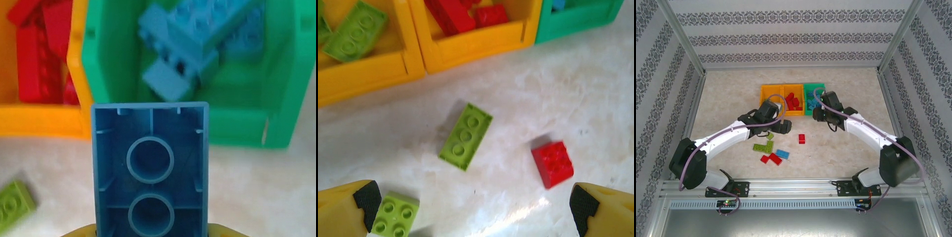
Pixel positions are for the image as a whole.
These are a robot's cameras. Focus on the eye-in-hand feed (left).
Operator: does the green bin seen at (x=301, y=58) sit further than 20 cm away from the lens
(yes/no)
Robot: no
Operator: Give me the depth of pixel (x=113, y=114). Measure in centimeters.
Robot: 8.7
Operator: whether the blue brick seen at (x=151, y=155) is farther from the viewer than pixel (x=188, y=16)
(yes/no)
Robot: no
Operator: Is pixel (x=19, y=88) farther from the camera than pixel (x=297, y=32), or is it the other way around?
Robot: pixel (x=19, y=88)
